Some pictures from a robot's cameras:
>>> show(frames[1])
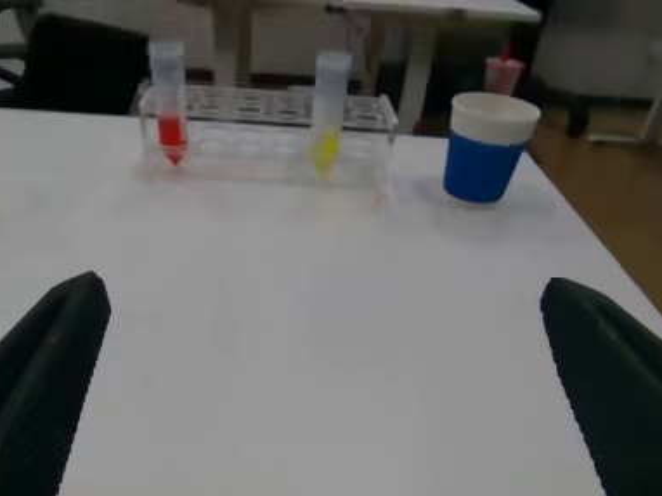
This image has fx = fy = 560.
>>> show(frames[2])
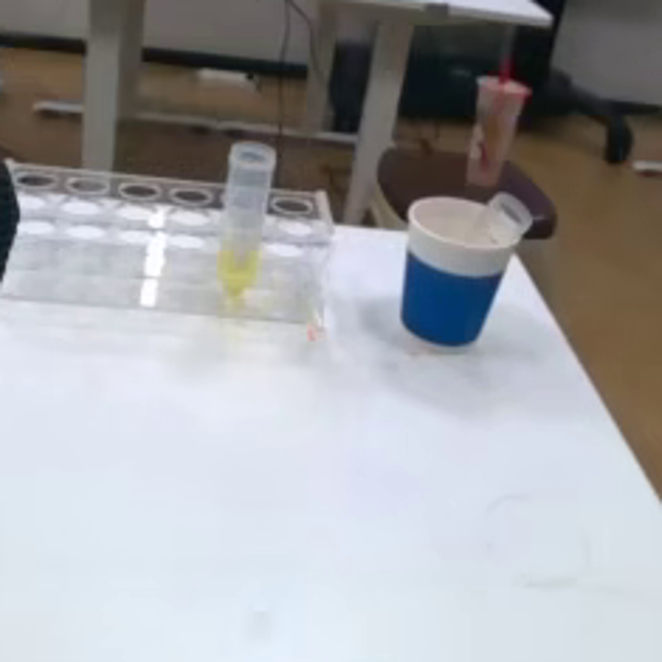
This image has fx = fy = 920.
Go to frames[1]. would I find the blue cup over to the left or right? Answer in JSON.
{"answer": "right"}
